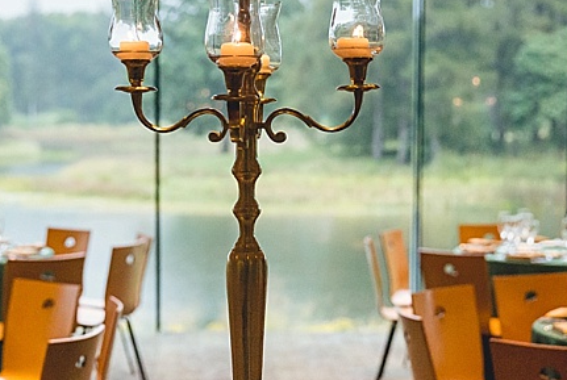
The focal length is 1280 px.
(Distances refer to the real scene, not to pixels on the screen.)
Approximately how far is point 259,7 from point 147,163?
8224 mm

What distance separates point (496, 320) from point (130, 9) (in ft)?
17.7

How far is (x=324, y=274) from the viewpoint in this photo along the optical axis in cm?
1067

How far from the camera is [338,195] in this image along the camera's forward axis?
10.7 metres

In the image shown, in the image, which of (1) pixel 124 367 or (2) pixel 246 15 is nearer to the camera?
(2) pixel 246 15

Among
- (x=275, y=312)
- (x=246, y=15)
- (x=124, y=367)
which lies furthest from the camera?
(x=275, y=312)

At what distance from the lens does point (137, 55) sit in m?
2.39

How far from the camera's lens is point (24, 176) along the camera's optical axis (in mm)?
10650

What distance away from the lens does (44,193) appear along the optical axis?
10.7 m

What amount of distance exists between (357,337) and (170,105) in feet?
7.85

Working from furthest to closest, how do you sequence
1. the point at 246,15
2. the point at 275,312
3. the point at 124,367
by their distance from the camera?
the point at 275,312 > the point at 124,367 > the point at 246,15

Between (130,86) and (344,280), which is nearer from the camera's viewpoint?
(130,86)

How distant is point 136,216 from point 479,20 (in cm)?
317

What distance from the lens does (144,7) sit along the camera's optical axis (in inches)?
93.3

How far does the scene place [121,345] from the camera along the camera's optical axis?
31.6ft

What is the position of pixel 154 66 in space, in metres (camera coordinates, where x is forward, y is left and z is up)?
(10.39, 1.04, 0.99)

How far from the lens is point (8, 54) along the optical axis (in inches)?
407

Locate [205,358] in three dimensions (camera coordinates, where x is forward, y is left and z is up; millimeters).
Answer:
(9221, 561, -1217)

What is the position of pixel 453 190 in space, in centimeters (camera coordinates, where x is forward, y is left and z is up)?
(1033, -135, 0)

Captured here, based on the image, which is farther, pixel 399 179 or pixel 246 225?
pixel 399 179

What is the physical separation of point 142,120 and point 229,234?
27.2ft

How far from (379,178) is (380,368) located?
3.05m

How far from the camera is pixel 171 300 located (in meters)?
10.3
